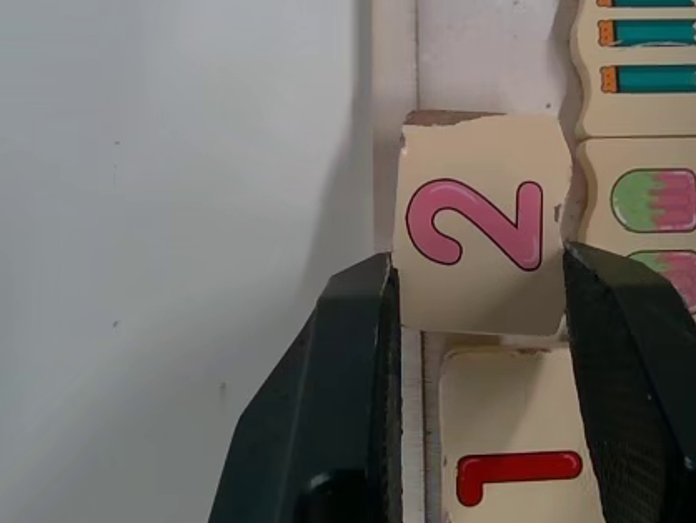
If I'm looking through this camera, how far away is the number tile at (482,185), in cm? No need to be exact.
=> 10 cm
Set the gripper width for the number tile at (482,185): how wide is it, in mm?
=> 24 mm
